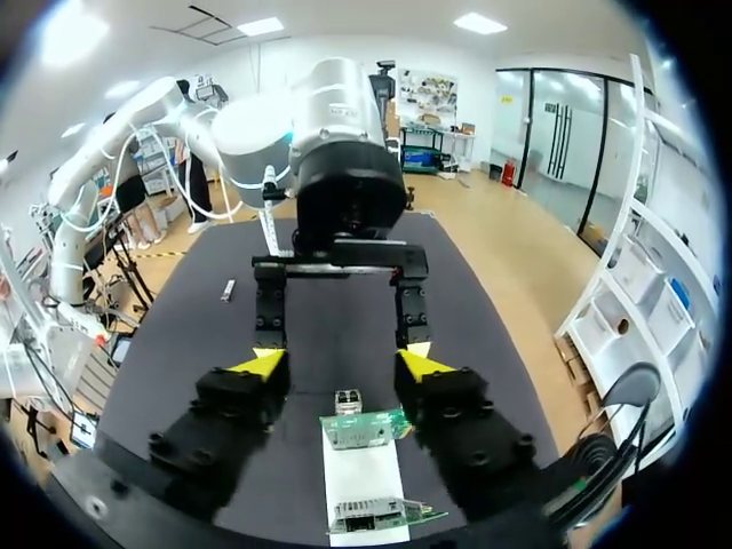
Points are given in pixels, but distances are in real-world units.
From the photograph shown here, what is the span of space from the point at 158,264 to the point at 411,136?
3796 millimetres

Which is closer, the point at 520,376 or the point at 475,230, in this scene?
the point at 520,376

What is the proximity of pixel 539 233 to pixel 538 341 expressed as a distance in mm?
1584

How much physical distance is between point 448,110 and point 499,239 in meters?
2.692

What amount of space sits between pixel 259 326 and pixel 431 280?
35.9 cm

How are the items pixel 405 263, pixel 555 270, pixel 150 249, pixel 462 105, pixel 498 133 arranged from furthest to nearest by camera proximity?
pixel 498 133 > pixel 462 105 > pixel 150 249 > pixel 555 270 > pixel 405 263

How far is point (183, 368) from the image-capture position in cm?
28.2

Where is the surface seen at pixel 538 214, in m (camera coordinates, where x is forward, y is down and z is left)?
(2.431, -0.693, -2.477)

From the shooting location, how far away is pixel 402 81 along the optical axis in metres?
2.860

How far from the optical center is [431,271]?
0.463m

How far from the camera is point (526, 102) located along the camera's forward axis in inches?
95.52

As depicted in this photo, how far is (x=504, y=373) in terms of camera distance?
272 mm

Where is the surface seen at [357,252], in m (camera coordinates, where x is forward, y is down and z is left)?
(0.178, -0.011, -0.005)

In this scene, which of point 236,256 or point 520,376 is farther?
point 236,256

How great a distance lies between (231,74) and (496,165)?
15.063 feet

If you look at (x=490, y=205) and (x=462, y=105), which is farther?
(x=462, y=105)

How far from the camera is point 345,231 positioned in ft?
0.550

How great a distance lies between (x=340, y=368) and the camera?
304 mm

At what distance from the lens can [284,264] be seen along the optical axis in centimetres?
17.4

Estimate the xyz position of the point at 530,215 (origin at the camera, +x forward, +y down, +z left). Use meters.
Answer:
(2.384, -0.647, -2.264)

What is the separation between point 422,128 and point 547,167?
2058 millimetres

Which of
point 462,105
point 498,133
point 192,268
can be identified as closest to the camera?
point 192,268

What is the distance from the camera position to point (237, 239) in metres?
0.568
